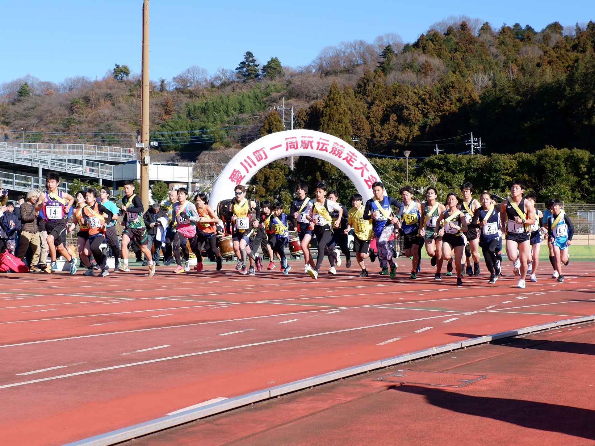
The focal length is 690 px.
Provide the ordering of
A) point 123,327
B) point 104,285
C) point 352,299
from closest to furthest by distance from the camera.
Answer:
point 123,327 → point 352,299 → point 104,285

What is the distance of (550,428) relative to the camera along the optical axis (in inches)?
163

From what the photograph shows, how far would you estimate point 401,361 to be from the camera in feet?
19.7

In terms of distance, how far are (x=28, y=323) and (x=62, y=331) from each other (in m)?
0.81

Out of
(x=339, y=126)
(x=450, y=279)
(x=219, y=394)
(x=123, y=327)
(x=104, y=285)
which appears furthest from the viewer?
(x=339, y=126)

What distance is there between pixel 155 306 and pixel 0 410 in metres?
5.37

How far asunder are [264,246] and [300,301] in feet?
28.7

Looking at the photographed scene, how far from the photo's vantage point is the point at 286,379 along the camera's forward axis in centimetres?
536

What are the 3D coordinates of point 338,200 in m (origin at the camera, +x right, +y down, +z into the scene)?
(3.13, -1.75, 52.72)

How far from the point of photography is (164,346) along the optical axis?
676cm

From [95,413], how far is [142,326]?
3.56 meters

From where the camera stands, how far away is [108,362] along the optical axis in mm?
5984

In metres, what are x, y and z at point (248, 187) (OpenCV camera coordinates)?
(-3.60, -2.60, 51.02)

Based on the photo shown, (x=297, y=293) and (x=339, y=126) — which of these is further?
(x=339, y=126)

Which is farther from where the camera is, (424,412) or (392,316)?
(392,316)

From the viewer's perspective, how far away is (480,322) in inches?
338

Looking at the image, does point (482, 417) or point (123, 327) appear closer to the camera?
point (482, 417)

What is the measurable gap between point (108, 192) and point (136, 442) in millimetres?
12073

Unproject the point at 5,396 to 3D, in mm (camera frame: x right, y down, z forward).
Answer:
(-2058, 1220, 4864)

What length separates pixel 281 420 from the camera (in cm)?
435

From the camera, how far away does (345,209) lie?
16.1 meters

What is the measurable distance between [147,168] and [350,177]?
24.6 feet

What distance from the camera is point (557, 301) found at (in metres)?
11.0
